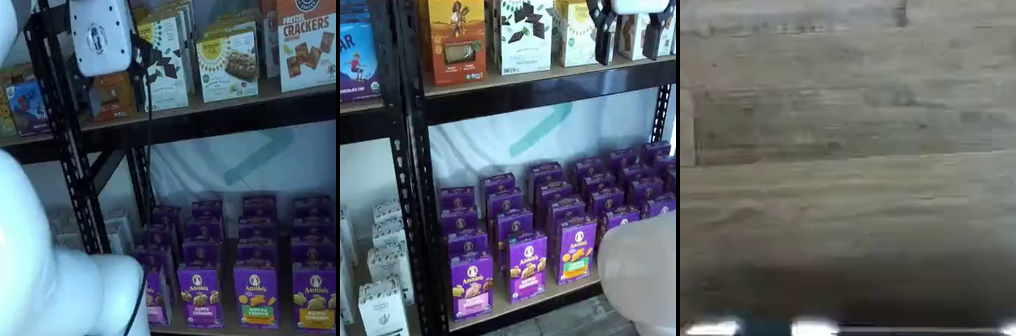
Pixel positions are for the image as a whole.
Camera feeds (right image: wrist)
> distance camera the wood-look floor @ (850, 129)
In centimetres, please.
Roughly 99.3 cm from the viewpoint.
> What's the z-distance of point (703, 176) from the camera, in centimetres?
It's about 99.8 cm away.
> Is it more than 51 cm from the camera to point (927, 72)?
Yes.
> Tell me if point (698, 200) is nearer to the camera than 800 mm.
No.
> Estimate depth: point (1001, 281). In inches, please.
38.5 in or so.
